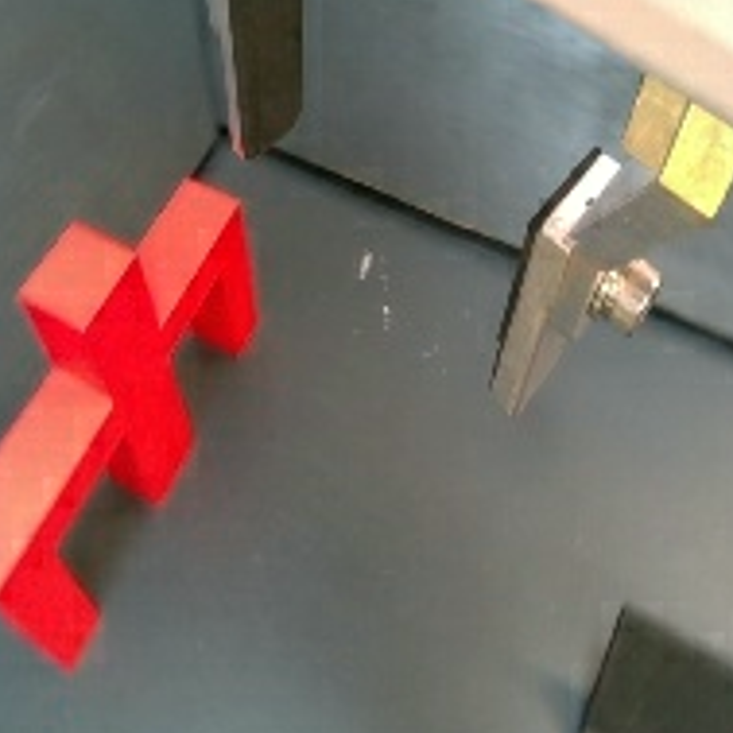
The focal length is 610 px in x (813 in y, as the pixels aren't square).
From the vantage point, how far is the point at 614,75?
1.067ft

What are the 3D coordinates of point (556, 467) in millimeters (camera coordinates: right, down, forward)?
(91, 36, 296)

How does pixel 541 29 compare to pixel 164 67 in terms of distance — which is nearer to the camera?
pixel 541 29

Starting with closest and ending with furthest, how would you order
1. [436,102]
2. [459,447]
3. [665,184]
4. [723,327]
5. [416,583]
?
[665,184], [416,583], [459,447], [723,327], [436,102]

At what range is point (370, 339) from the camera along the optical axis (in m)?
0.329

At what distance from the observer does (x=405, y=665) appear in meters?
0.253

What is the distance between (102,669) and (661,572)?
0.797ft

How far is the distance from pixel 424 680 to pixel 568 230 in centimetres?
17.9

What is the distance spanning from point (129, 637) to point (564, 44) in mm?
311

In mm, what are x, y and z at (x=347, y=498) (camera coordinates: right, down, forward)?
(-9, 47, 287)

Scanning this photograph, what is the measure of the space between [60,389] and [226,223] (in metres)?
0.089

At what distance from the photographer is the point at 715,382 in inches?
12.59

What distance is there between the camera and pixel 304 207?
1.225ft

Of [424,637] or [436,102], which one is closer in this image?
[424,637]

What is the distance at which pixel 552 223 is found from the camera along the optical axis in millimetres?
115

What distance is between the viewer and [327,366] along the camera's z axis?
0.320 meters

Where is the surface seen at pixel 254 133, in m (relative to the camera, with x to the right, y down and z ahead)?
(-0.033, -0.051, 0.175)

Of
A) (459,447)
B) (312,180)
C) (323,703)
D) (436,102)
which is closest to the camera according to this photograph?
(323,703)

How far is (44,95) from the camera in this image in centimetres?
31.4

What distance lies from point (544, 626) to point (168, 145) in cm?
28.9

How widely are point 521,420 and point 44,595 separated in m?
0.219

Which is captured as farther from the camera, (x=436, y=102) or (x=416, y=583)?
(x=436, y=102)

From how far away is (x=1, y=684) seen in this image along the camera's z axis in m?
0.245
